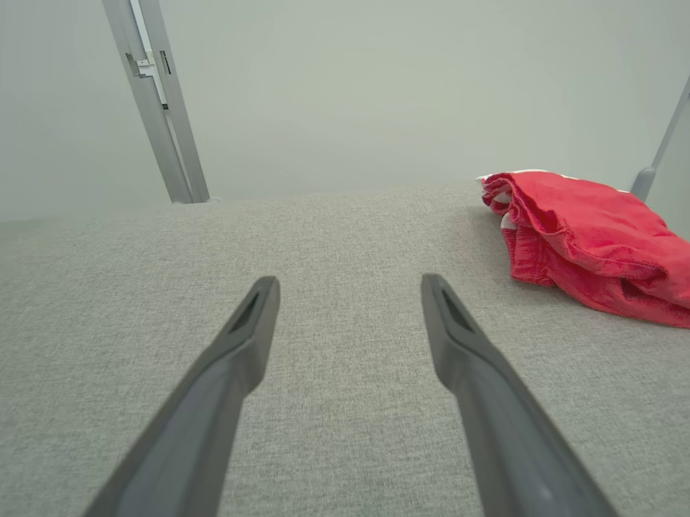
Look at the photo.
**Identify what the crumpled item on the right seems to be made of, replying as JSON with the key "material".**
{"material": "fabric"}

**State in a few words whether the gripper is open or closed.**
Open

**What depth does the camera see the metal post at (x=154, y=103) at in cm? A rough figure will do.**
approximately 60 centimetres

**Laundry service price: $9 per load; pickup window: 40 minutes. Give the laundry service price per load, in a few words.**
$9 per load

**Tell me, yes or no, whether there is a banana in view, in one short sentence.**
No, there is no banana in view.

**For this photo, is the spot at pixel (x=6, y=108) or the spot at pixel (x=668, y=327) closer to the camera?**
the spot at pixel (x=668, y=327)

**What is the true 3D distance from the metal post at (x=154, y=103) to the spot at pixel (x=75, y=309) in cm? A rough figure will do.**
approximately 49 centimetres

